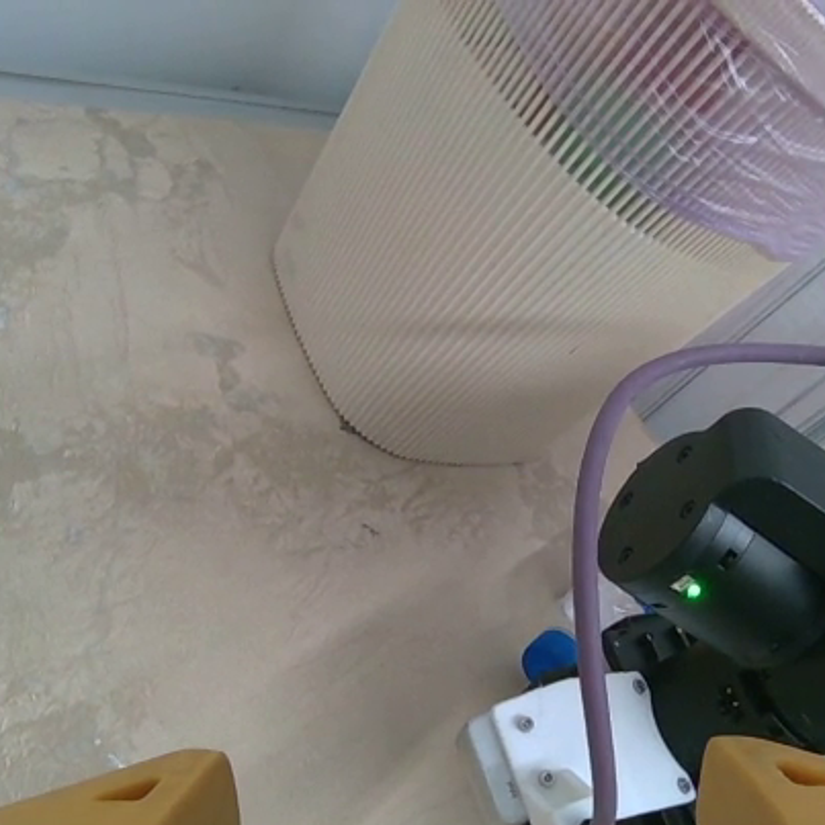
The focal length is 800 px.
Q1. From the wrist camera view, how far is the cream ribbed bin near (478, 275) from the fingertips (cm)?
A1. 33.2 centimetres.

